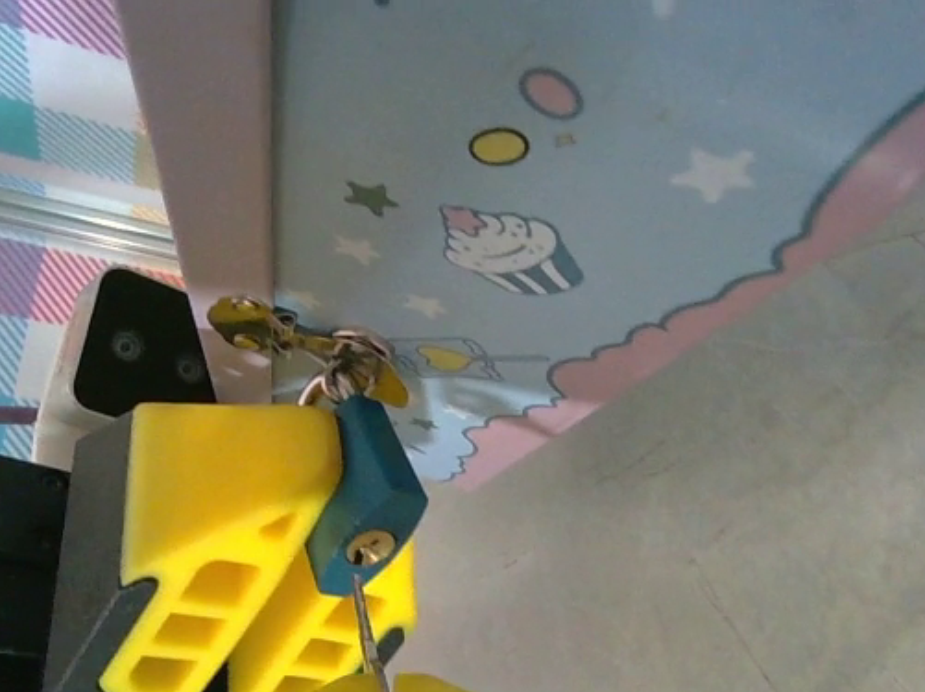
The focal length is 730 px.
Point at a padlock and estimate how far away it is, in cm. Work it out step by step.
Pixel: (373, 480)
Edge pixels: (353, 591), (389, 417)
Apparent span = √((389 − 353)² + (591 − 417)²) = 178 px
Actual span ≈ 2.9 cm
Distance = focal length × actual span ÷ apparent span = 730 × 2.9 ÷ 178 = 11.9 cm
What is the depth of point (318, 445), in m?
0.12
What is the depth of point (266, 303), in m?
0.12
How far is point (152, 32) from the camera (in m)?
0.07
